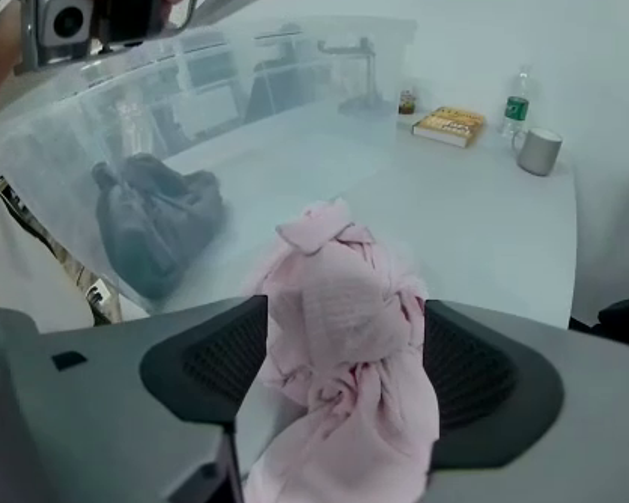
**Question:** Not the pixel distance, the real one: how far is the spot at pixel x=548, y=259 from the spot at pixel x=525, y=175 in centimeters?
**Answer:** It's about 25.6 centimeters.

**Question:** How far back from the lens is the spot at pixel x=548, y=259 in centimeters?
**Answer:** Close to 24.0 centimeters.

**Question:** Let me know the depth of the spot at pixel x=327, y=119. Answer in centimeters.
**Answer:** Looks like 30.1 centimeters.

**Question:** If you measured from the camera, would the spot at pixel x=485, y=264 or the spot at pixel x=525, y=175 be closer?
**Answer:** The spot at pixel x=485, y=264, I think.

